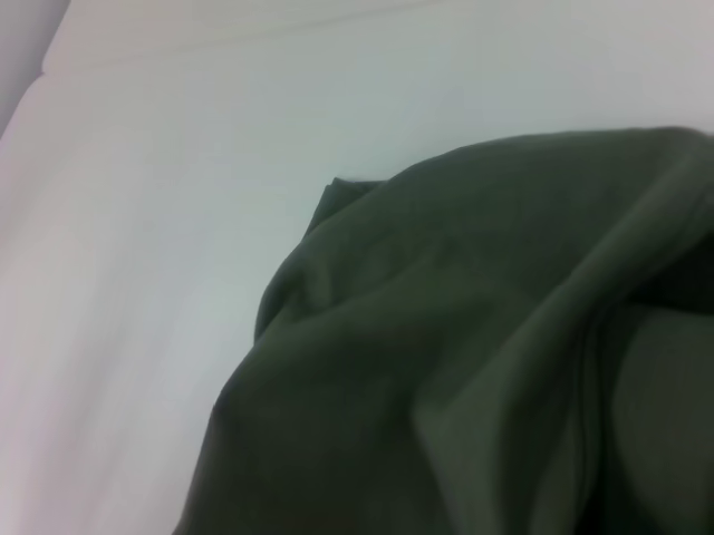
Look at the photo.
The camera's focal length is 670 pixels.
<question>Which of these is closer to the viewer: the spot at pixel (584, 311) or the spot at pixel (457, 265)?</question>
<answer>The spot at pixel (584, 311)</answer>
<question>Which of these is closer to the viewer: the spot at pixel (277, 187) or the spot at pixel (673, 337)?</question>
<answer>The spot at pixel (673, 337)</answer>
<question>Which of these is closer to the viewer: the spot at pixel (450, 20) or the spot at pixel (27, 205)?</question>
<answer>The spot at pixel (450, 20)</answer>
<question>I want to know how far the spot at pixel (27, 205) is from the spot at pixel (584, 311). Roughly is fine.</question>
<answer>52 centimeters</answer>
<question>What depth does the camera see the spot at pixel (672, 56) at? Roughly is fine.</question>
<answer>29 centimeters</answer>
<question>How far apart are the spot at pixel (450, 20) and the spot at pixel (673, 337) in real space, point to point? Roughly is fine.</question>
<answer>22 centimeters</answer>
<question>The spot at pixel (457, 265) from the spot at pixel (277, 187), distance? Roughly is fine.</question>
<answer>15 centimeters</answer>
